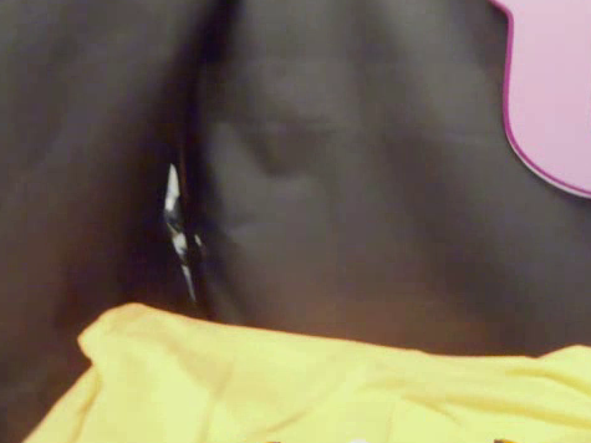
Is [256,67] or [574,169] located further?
[256,67]

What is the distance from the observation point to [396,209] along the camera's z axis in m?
0.451

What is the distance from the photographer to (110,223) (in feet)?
1.188

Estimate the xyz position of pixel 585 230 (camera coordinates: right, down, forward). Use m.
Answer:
(0.319, 0.000, 0.373)

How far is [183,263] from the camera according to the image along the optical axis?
50.2cm

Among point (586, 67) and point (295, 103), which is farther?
point (295, 103)

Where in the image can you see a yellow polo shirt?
[361, 410]

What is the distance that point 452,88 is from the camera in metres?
0.386

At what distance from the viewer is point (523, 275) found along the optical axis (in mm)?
419

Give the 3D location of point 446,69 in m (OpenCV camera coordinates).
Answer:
(0.144, -0.190, 0.381)

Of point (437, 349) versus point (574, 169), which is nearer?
point (574, 169)

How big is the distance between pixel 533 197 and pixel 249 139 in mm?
328

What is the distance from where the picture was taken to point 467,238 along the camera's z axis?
0.432m

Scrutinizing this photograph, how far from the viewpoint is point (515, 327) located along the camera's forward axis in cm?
44.3

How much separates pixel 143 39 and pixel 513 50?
0.359 metres

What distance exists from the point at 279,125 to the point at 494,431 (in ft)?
1.324

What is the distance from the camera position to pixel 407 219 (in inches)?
17.72

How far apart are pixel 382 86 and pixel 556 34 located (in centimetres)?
19.8
